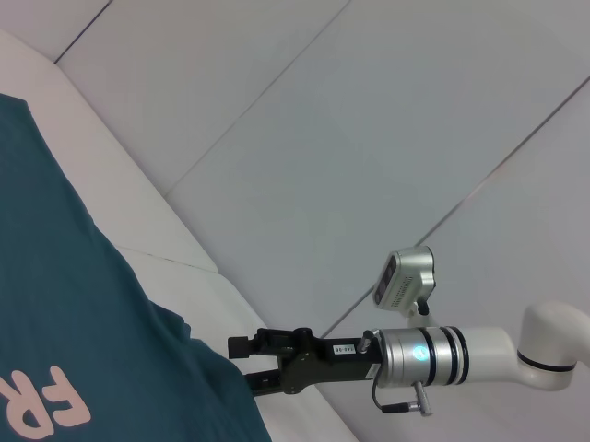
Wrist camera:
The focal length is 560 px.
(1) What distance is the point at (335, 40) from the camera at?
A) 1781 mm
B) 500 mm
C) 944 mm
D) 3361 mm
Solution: C
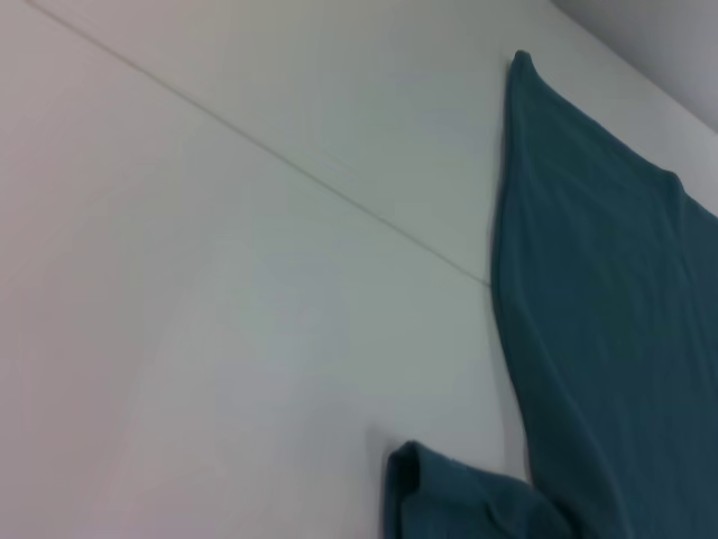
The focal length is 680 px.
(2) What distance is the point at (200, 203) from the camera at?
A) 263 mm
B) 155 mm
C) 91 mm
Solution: A
